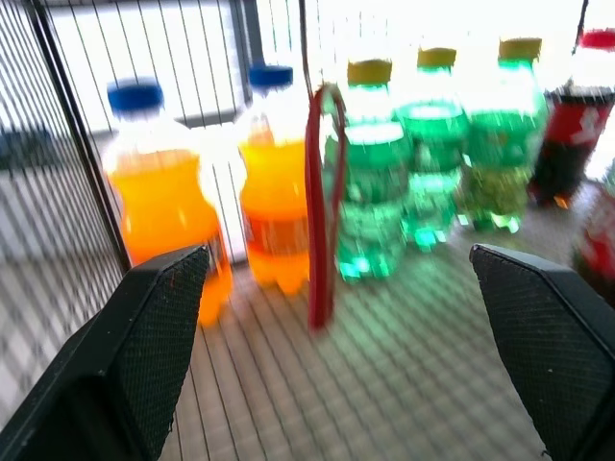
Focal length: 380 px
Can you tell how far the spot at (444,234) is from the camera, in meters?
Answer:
0.364 m
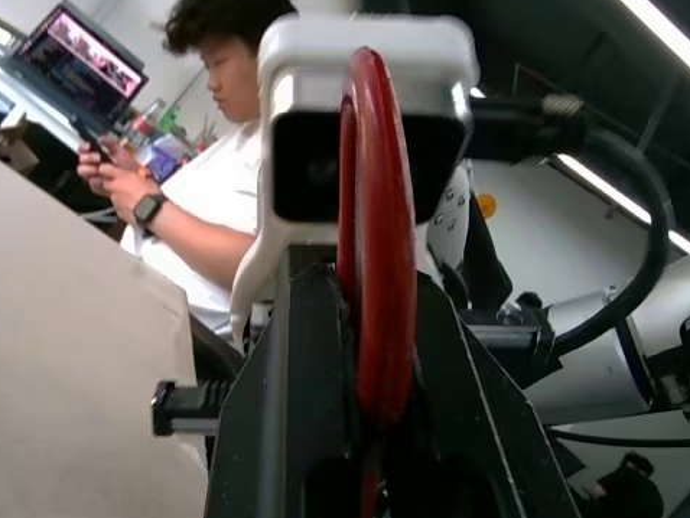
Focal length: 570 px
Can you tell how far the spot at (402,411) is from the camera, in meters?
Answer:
0.064 m
